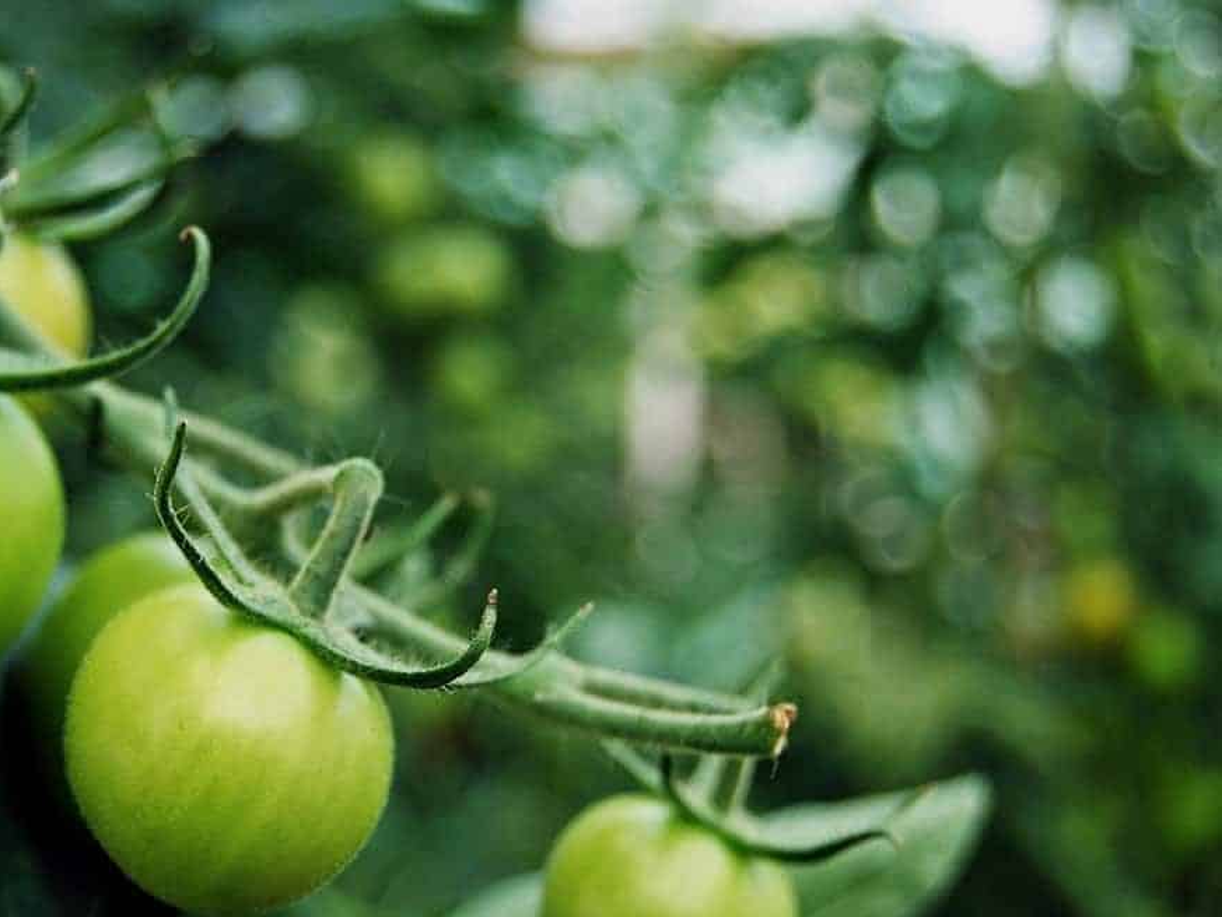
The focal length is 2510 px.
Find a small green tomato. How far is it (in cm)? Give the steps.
Location: (224, 758)
Edges: (90, 653), (354, 854)
Size in pixels = √((354 − 90)² + (854 − 653)²) = 332 px
Real size ≈ 4.1 cm
Depth = focal length × real size / size in pixels = 2510 × 4.1 / 332 = 31.0 cm
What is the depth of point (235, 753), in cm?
30.5
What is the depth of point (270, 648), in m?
0.309
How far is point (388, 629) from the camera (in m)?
0.338
